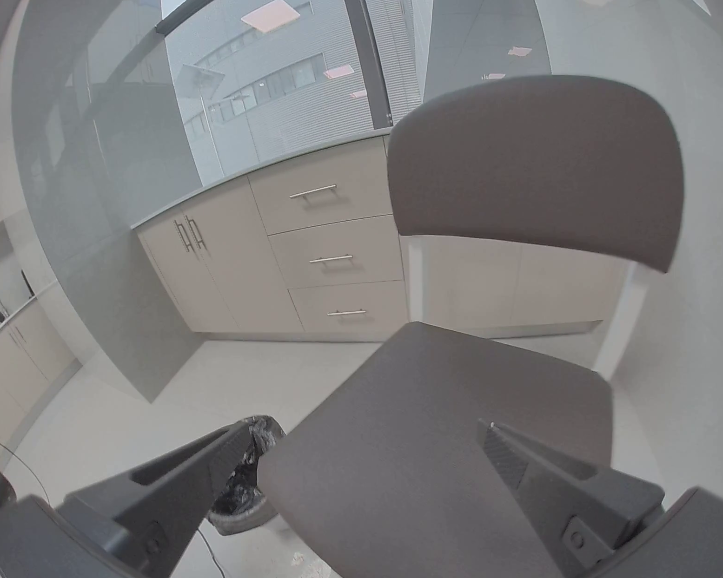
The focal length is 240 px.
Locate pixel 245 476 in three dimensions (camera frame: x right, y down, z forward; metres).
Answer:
(-0.290, 0.460, 0.457)

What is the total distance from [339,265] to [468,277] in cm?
43.0

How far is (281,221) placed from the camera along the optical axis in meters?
0.77

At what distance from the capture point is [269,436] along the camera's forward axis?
0.47m

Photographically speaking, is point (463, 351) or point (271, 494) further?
point (463, 351)

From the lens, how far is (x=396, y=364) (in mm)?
352

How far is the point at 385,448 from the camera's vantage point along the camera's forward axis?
23.4 centimetres

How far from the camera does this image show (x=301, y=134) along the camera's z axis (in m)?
1.04

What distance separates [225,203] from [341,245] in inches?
18.00

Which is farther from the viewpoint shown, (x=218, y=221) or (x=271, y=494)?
(x=218, y=221)

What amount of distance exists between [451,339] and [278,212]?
0.66 m

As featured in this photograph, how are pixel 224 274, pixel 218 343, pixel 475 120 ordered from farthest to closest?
1. pixel 218 343
2. pixel 224 274
3. pixel 475 120

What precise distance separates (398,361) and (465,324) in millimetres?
581

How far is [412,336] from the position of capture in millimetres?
405

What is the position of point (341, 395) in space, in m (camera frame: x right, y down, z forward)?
(-0.028, 0.149, 0.319)

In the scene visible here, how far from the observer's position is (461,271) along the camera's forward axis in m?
0.74

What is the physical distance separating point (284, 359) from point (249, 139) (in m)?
1.16

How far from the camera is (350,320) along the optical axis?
37.09 inches

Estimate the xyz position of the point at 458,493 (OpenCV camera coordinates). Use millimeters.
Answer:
(94, 194, 174)

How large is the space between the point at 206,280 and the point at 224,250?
0.23 meters

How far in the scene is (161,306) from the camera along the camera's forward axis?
3.453 ft

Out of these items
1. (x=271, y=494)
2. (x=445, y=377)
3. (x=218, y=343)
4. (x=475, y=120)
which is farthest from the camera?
(x=218, y=343)

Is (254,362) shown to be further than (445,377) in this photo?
Yes
